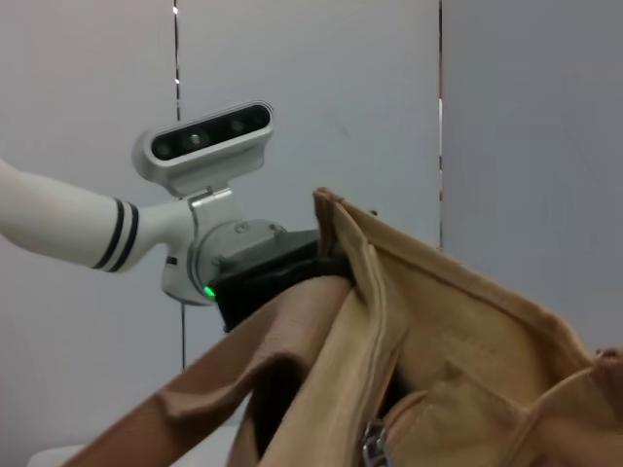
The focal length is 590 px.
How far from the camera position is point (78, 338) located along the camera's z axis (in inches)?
32.00

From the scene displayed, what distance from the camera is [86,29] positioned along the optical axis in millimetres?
792

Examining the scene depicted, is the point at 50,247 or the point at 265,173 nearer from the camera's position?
the point at 50,247

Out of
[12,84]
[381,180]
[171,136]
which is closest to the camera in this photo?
[171,136]

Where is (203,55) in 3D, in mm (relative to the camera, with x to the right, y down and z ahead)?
(-161, -253, 838)

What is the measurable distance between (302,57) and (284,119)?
95 mm

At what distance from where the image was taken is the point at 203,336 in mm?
866

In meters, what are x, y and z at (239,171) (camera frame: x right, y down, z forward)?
(-0.050, -0.040, 0.374)

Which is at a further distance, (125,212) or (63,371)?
(63,371)

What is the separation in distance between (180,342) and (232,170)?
54.4cm

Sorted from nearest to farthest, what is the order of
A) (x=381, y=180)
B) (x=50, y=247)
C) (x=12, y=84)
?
(x=50, y=247) < (x=12, y=84) < (x=381, y=180)

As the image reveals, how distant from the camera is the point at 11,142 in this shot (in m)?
0.775

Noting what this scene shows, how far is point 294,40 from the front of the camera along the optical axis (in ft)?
2.872

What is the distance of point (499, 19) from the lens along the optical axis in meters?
0.825

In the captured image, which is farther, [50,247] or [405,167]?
[405,167]

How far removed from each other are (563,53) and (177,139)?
0.566 m

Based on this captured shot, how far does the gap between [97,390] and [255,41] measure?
1.779ft

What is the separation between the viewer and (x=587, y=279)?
2.308 feet

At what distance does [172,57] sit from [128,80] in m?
0.068

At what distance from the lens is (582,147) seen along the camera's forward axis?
2.304 feet

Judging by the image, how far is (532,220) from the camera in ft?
2.560

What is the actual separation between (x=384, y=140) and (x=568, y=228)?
1.039 ft

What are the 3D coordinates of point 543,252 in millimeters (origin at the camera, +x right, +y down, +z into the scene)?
(291, 23, 766)
